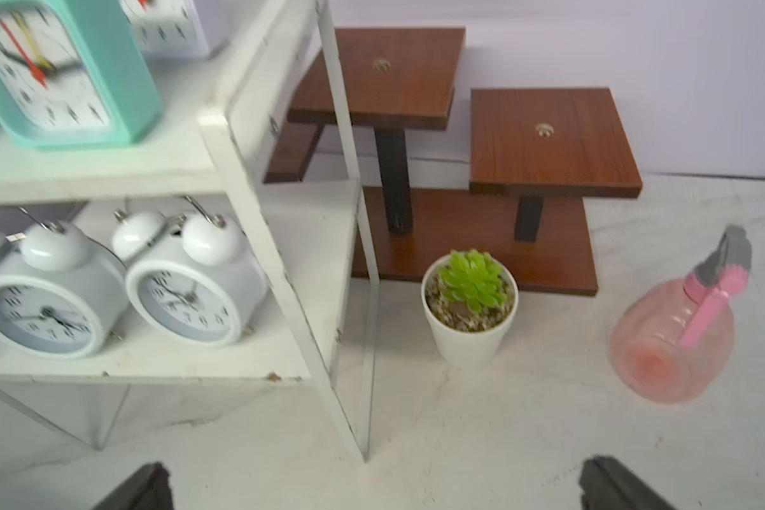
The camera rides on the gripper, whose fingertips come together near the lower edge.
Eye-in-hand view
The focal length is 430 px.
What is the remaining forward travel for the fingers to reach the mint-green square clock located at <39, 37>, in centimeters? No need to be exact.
About 12 centimeters.
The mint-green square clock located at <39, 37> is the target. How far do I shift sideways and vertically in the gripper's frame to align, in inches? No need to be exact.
5 inches to the left, then 3 inches up.
